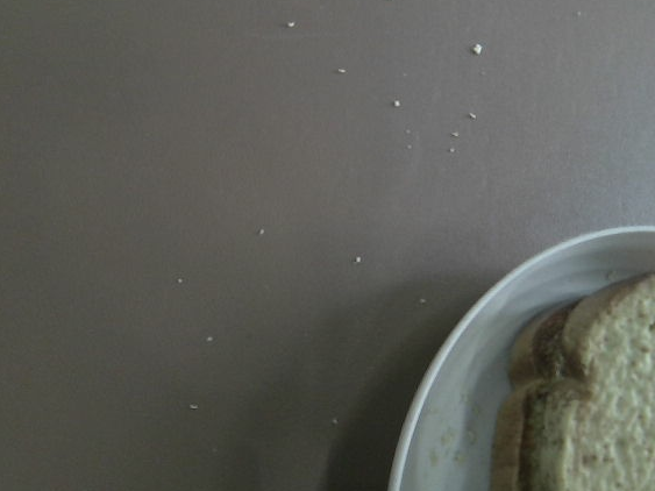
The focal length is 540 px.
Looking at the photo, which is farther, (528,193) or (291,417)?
(528,193)

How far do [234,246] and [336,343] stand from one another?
0.05 metres

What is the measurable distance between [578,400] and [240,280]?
10.6cm

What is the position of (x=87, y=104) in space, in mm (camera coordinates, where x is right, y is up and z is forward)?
(-77, 45, 174)

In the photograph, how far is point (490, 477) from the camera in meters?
0.16

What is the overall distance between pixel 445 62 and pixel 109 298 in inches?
5.76

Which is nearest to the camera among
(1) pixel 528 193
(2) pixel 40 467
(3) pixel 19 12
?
(2) pixel 40 467

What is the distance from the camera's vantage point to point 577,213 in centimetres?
20.6

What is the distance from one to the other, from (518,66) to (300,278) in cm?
12.2

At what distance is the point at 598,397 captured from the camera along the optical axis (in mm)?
151

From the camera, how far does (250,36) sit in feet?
0.63

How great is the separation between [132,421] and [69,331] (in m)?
0.03

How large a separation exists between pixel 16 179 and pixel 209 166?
58mm

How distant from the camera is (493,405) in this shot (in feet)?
0.56

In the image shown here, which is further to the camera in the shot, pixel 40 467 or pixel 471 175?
pixel 471 175

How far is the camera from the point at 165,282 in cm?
16.8

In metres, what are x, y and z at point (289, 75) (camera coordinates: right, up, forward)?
(-0.013, 0.060, 0.192)

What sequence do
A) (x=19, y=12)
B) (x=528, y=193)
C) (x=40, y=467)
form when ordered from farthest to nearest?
(x=528, y=193)
(x=19, y=12)
(x=40, y=467)

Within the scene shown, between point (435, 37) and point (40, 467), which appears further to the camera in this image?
point (435, 37)

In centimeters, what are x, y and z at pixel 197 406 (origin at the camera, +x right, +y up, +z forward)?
(-3.9, -4.9, 16.3)

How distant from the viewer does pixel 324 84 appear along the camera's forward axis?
0.19 metres

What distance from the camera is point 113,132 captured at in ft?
0.57

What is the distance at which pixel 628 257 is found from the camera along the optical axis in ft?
0.61
